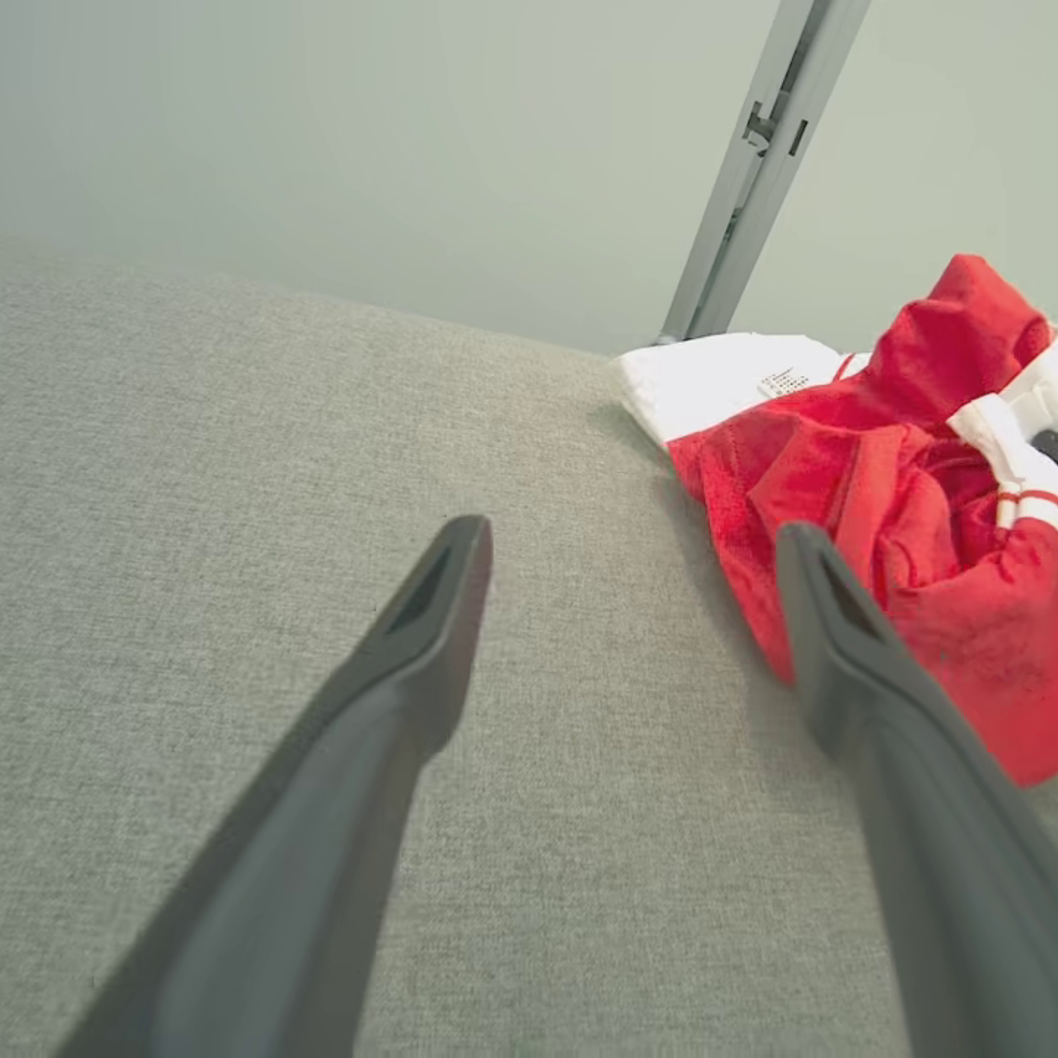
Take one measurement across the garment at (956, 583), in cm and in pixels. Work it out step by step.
Real size ~ 16.6 cm
Edges: (858, 373), (1047, 776)
Size in the image = sqrt((1047 - 858)**2 + (776 - 373)**2) = 445 px
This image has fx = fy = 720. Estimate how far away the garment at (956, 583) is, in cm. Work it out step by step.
Distance from the camera = focal length * real size / size in the image = 720 * 16.6 / 445 = 26.9 cm
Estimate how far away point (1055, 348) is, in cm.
26.8
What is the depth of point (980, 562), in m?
0.235
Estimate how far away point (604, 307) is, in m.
0.809
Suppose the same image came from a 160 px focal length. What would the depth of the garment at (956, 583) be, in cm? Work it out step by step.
Distance from the camera = focal length * real size / size in the image = 160 * 16.6 / 445 = 6.0 cm
